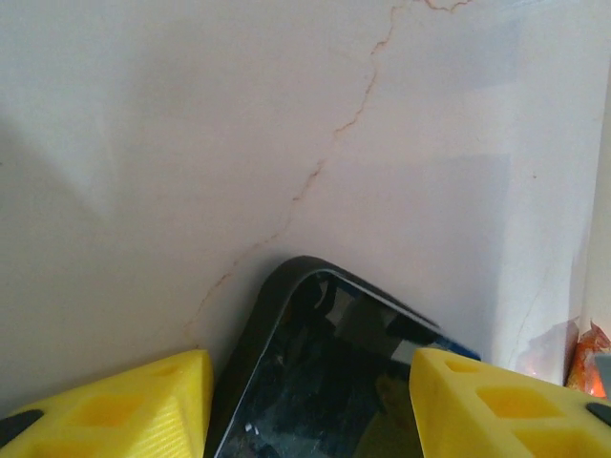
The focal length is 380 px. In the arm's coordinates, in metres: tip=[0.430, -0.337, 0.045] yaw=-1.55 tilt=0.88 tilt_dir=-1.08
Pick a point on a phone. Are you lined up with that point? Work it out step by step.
Phone: pixel (312, 384)
Spot straight below the gripper: (286, 357)
Gap right in the image ≈ 0.010 m
Gap up in the image ≈ -0.012 m
Image right, in the arm's axes = (cos(yaw), sin(yaw)) = (cos(-1.55), sin(-1.55)) = (0.021, -1.000)
Image up, in the arm's axes = (-sin(yaw), cos(yaw)) = (1.000, 0.021)
Move = gap right × image right + gap up × image up = 0.010 × (0.021, -1.000) + (-0.012) × (1.000, 0.021) = (-0.012, -0.010) m
Goal = tip + move = (0.430, -0.337) + (-0.012, -0.010) = (0.418, -0.347) m
Distance to move = √((-0.012)² + (-0.010)²) = 0.016 m
Lined up (within 0.02 m)? 0.016 < 0.02, so yes
